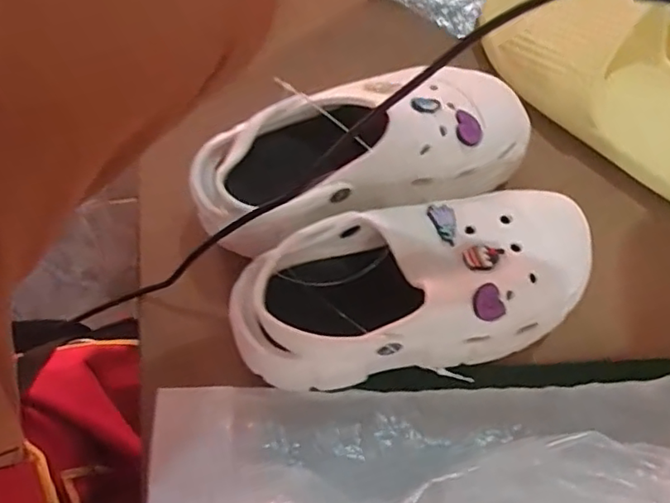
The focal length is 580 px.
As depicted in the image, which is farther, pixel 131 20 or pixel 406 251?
pixel 406 251

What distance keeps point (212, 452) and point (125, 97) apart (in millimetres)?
271

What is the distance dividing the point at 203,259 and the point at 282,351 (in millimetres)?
118

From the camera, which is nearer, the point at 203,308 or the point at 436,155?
the point at 436,155

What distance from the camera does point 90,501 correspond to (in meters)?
0.518

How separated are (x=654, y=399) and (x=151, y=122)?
38.6cm

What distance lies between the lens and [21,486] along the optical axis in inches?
9.66

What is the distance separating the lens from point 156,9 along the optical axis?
0.523 feet

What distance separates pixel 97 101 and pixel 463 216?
0.875 ft

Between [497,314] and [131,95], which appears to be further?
[497,314]

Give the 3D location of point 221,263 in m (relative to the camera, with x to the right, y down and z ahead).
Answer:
(-0.085, 0.009, 0.438)

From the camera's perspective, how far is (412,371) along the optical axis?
408mm

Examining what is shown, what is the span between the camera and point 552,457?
31.9cm

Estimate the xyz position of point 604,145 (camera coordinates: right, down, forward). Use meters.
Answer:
(0.227, -0.090, 0.491)

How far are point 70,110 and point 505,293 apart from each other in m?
0.276

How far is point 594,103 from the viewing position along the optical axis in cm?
47.7

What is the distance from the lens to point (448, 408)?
39.8 centimetres

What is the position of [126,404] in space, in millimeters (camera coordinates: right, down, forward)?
(-198, 145, 555)

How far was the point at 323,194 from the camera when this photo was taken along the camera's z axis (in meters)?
0.384

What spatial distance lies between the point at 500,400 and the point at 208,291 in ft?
0.738

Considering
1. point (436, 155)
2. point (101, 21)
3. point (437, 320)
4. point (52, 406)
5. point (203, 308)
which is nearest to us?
point (101, 21)

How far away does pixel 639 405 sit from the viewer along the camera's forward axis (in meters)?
0.404

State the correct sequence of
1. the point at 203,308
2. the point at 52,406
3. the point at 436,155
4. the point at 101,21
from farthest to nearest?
the point at 52,406
the point at 203,308
the point at 436,155
the point at 101,21
